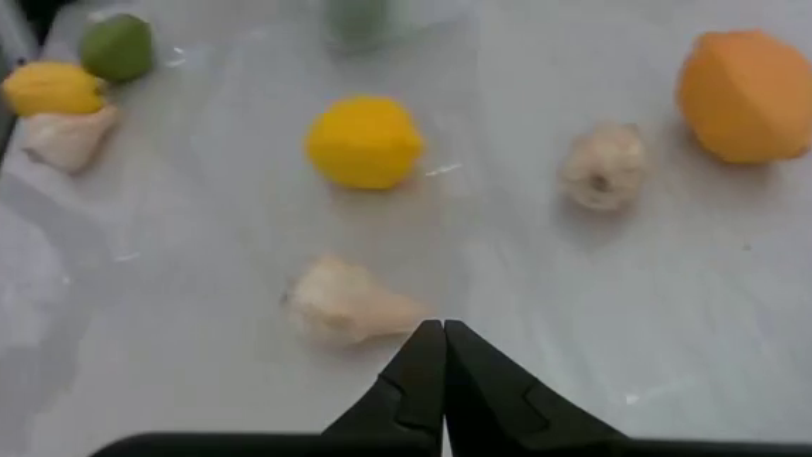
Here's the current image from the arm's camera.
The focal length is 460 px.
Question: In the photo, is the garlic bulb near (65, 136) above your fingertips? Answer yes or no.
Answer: yes

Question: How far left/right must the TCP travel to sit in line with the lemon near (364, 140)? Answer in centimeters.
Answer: left 3.2 centimeters

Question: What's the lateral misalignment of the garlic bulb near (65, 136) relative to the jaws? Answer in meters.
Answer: left 0.242 meters

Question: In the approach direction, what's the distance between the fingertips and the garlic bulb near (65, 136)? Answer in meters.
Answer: approximately 0.225 meters

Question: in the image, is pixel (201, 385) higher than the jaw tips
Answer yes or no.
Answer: no

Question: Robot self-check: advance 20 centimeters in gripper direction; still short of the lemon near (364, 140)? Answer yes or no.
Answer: no

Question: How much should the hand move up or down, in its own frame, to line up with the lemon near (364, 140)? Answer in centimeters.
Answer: up 2.8 centimeters

